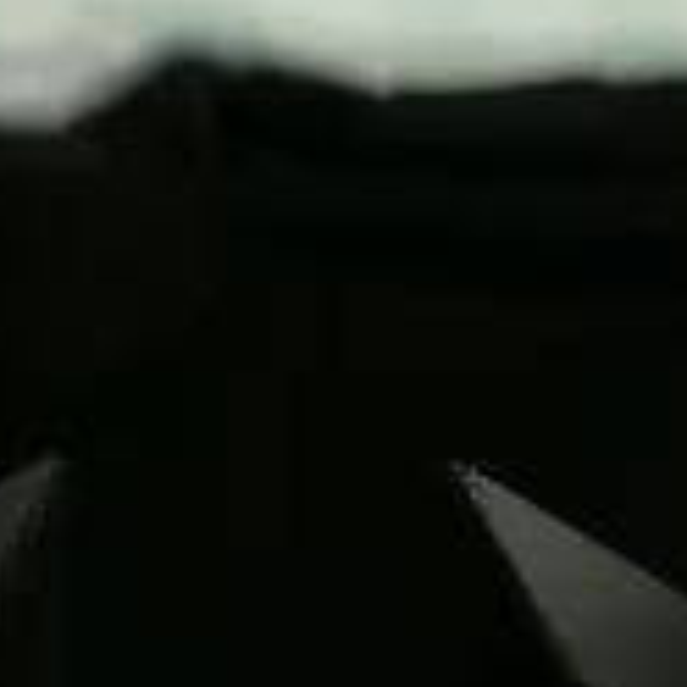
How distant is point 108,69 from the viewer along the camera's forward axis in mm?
344

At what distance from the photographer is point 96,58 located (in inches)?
13.51

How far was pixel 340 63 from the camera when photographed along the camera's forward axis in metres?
0.38

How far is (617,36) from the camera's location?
0.42 metres

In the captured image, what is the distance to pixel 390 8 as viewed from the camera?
387mm

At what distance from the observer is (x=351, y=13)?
381 mm

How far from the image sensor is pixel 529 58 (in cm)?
40.6

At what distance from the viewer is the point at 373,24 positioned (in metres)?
0.39

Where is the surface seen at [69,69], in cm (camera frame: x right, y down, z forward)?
(-7.1, -7.1, 33.9)

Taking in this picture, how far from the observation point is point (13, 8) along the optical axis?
0.34 m
